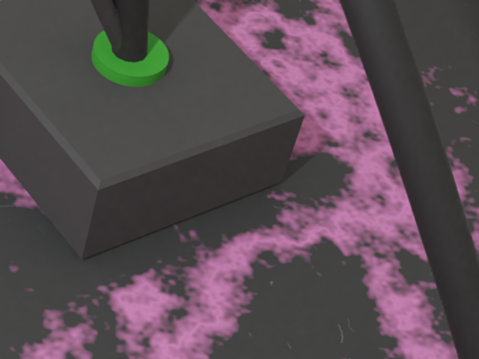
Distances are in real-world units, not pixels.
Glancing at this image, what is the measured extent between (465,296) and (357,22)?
0.089m

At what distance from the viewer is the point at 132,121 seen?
593 millimetres

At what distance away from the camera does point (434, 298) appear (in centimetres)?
62.1

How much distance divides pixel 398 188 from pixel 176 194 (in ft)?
0.347

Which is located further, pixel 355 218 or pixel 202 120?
pixel 355 218

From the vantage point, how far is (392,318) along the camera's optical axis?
23.94 inches

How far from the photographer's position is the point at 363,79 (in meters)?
0.705

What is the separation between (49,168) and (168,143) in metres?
0.044

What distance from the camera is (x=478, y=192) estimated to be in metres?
0.669

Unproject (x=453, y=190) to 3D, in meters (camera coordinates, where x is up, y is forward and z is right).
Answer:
(-0.003, 0.445, 0.058)

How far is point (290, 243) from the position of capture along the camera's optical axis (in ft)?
2.047

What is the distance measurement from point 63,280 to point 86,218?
2.4cm

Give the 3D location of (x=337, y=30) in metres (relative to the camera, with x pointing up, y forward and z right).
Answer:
(0.066, 0.726, 0.044)

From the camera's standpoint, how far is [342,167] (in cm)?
66.1

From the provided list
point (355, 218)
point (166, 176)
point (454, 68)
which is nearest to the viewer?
point (166, 176)

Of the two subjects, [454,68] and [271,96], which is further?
[454,68]

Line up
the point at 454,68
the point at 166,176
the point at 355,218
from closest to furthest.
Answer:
the point at 166,176 → the point at 355,218 → the point at 454,68

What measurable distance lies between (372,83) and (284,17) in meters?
0.295

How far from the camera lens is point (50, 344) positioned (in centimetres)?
56.2

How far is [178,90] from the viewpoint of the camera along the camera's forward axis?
610 millimetres

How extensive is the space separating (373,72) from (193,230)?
0.659 feet

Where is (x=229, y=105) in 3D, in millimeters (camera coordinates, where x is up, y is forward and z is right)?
(28, 611, -4)
